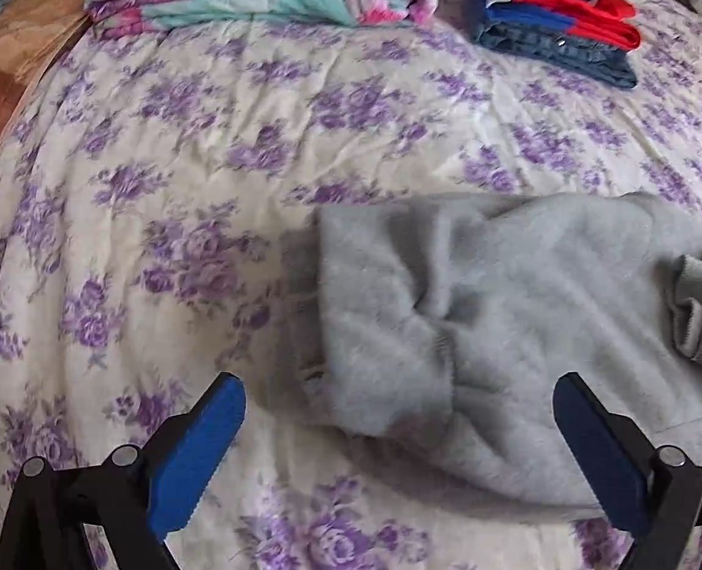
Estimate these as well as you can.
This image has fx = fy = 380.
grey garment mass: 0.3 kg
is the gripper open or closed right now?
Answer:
The gripper is open.
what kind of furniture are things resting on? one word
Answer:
Bed
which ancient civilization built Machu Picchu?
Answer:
The Inca
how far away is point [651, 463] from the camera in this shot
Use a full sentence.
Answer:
In this image, the depth of point [651, 463] is roughly 6 centimeters.
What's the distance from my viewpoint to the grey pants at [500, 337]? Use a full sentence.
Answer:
The distance from the camera to the grey pants at [500, 337] is 15 centimeters.
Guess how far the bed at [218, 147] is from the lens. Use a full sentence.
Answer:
The estimated depth of the bed at [218, 147] from the camera is 24 centimeters.
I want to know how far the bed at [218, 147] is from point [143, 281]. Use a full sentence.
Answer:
Measured point to point, the bed at [218, 147] and point [143, 281] are 11 centimeters apart.
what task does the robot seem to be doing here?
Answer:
It looks like it's folding laundry.
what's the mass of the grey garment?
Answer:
0.3 kg
